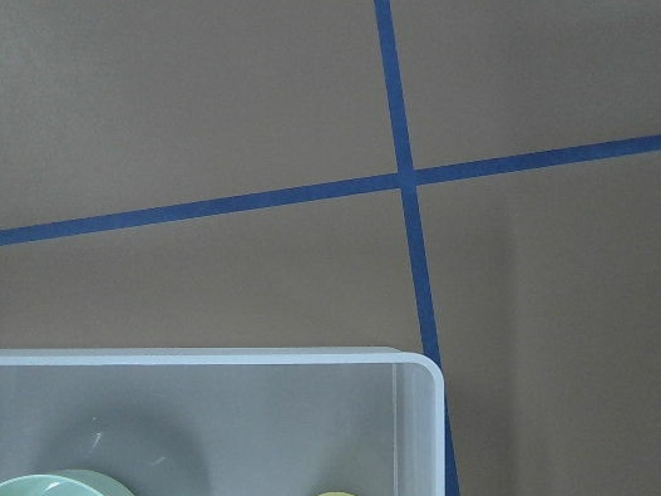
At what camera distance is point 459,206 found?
36.0 cm

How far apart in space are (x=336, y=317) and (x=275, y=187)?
89 mm

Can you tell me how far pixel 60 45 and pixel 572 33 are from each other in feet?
1.056

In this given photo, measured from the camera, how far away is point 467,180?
1.185 feet

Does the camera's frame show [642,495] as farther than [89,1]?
No

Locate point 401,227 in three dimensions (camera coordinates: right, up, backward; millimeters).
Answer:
(44, 12, -362)

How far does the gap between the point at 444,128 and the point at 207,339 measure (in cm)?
19.7

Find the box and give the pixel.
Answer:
(182, 362)

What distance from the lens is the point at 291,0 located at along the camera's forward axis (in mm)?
372

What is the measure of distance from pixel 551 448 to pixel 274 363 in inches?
6.95

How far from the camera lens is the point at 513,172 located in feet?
1.181

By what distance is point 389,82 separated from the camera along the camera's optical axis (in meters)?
0.367

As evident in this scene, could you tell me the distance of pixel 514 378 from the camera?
1.157 ft

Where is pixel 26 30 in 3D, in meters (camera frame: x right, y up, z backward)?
(-0.195, 0.140, -0.381)

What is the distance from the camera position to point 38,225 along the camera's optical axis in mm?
374

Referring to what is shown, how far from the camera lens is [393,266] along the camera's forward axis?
0.360 metres
